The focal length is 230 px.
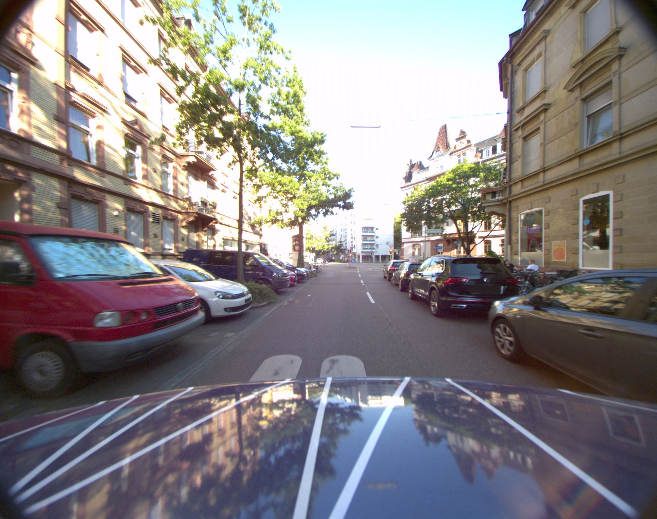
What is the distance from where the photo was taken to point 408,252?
4944 centimetres

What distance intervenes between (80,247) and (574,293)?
6273 mm

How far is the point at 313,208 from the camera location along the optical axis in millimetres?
19186

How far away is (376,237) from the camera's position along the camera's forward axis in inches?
3057

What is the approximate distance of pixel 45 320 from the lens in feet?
7.89

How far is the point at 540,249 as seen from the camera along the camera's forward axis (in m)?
11.4

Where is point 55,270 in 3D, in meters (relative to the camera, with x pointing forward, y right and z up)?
(2.81, -3.34, -0.10)

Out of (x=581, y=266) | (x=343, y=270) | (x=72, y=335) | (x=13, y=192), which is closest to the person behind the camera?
(x=72, y=335)

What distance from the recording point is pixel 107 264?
3.30 metres

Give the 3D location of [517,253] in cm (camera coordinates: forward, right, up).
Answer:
(1228, 999, 47)

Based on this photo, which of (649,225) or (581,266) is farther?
(581,266)

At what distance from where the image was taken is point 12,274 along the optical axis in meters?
2.57

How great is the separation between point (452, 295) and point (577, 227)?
828cm

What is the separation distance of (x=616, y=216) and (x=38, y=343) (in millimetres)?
14137

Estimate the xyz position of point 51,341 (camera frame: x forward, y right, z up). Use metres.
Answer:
(2.40, -2.89, -0.83)

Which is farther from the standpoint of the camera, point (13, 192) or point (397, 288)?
point (397, 288)

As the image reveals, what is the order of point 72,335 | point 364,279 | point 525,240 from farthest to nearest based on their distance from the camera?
point 364,279
point 525,240
point 72,335

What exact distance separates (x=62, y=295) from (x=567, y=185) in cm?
1502

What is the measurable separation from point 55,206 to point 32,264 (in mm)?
8991

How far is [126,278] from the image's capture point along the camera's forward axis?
3.40 m

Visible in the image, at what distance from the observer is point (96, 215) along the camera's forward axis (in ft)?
33.3

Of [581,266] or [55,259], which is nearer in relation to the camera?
[55,259]

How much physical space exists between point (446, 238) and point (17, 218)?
42024 millimetres
